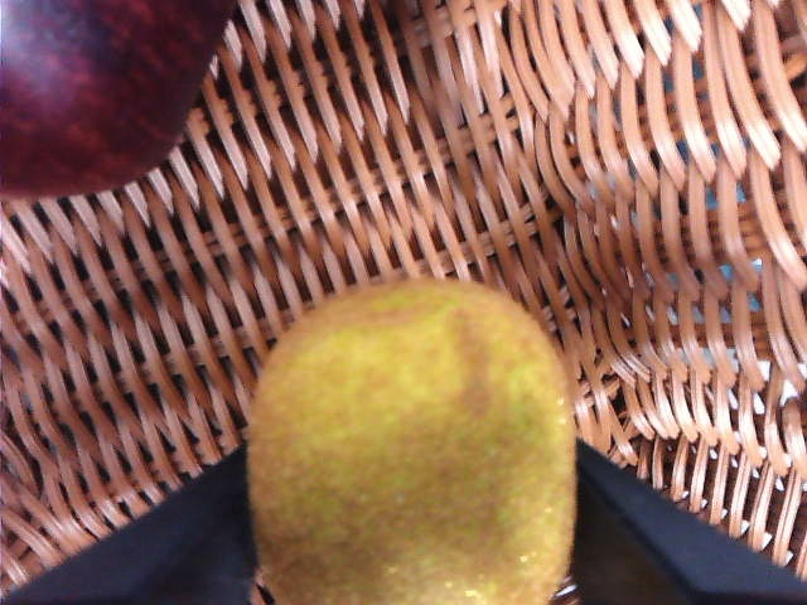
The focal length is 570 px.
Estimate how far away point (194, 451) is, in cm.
13.2
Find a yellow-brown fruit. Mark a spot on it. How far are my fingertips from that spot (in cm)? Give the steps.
Where the fingertips would meet: at (418, 440), depth ~ 12.3 cm
Yellow-brown fruit: at (410, 443), depth ~ 7.8 cm
Forward = object depth - fingertip depth = 7.8 - 12.3 = -4.5 cm
Right of the fingertips ~ -0.1 cm
Down from the fingertips ~ -1.0 cm
Distance = sqrt(forward**2 + right**2 + down**2) = sqrt((-4.5)**2 + (-0.1)**2 + (-1.0)**2) = 4.6 cm
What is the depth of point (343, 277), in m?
0.127
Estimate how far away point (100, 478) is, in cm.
13.0
